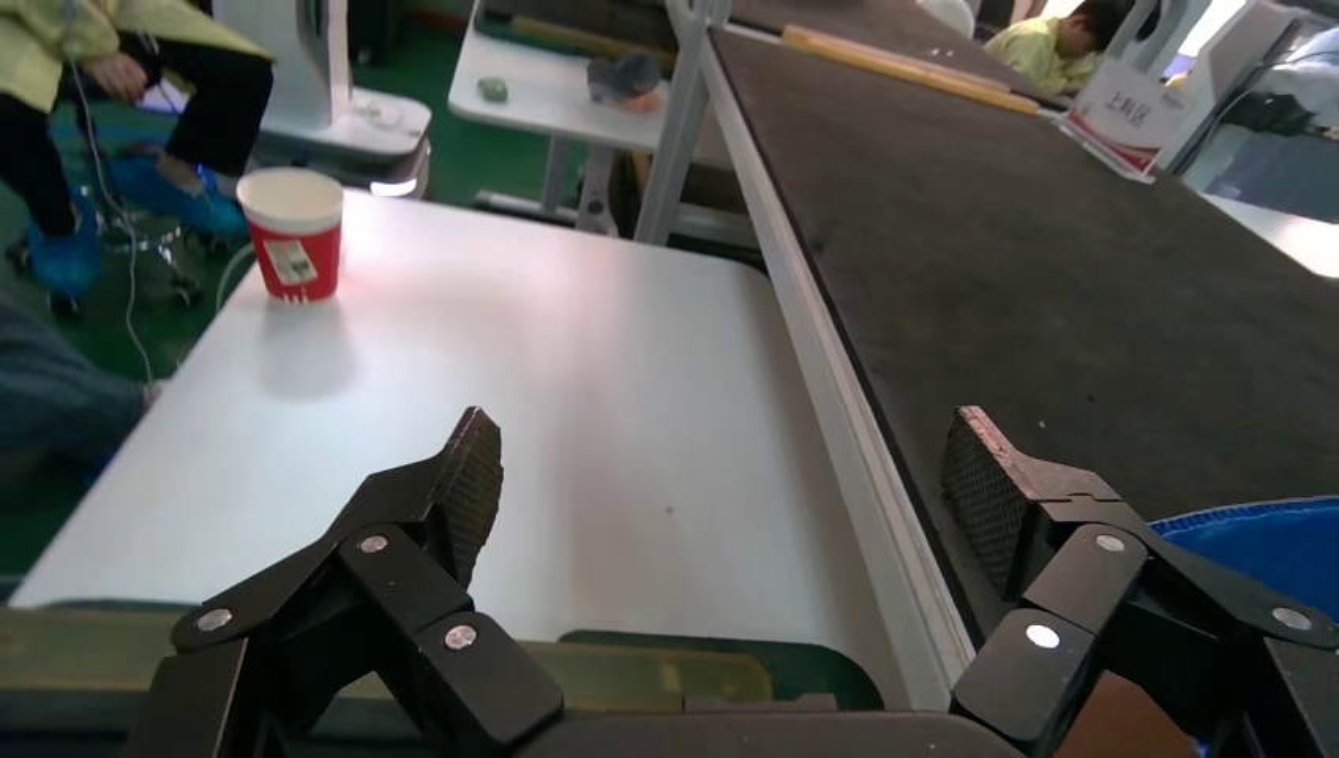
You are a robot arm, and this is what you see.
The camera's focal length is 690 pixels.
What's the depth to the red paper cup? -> I'd say 607 mm.
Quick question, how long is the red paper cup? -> I'd guess 121 mm.
